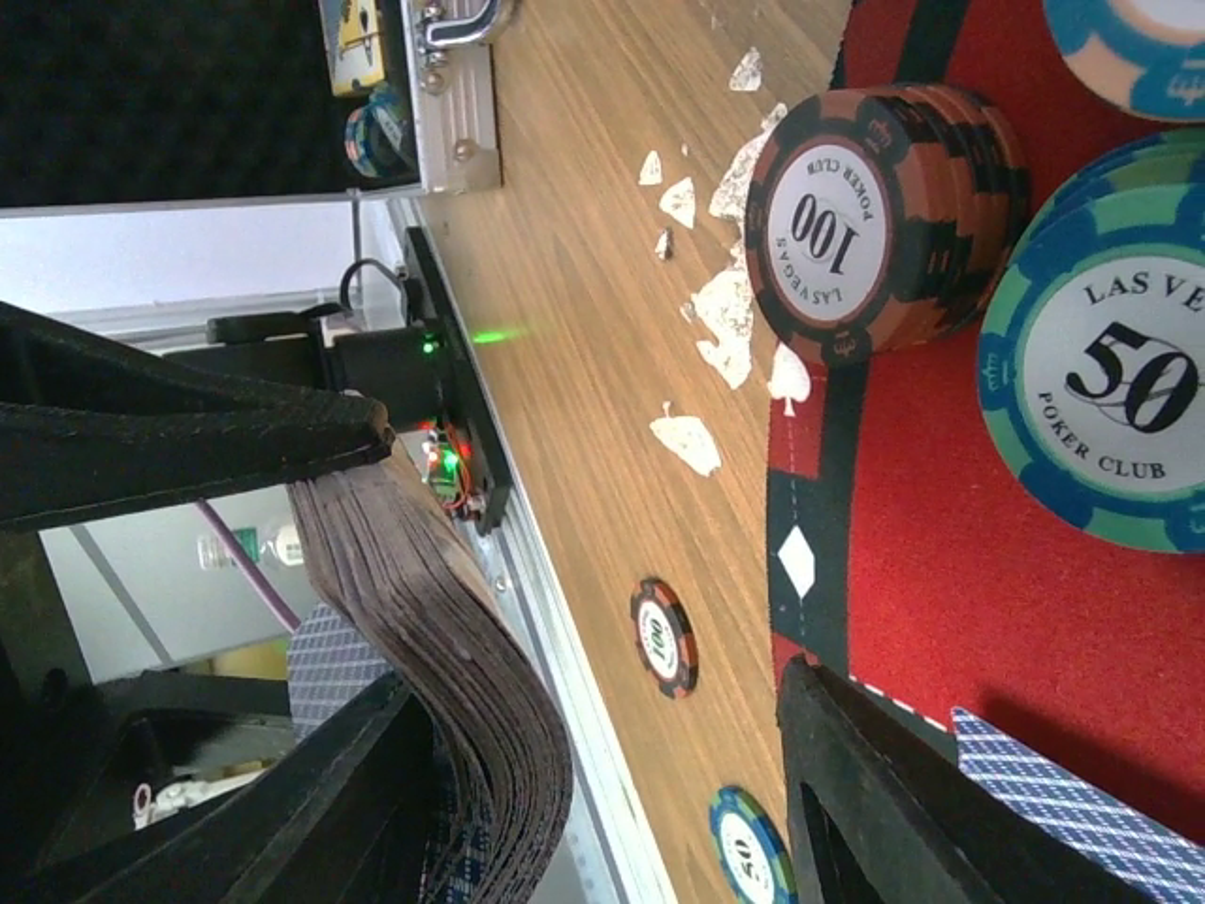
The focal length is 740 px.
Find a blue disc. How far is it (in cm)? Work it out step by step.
Location: (1094, 324)
Opposite edges: (1091, 200), (1091, 533)
Apparent size = 533 - 200 = 333 px
Real size ≈ 3.9 cm
Distance from the camera = focal length * real size / apparent size = 740 * 3.9 / 333 = 8.7 cm
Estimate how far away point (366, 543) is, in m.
0.08
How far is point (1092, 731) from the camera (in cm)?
10.7
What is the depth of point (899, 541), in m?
0.14
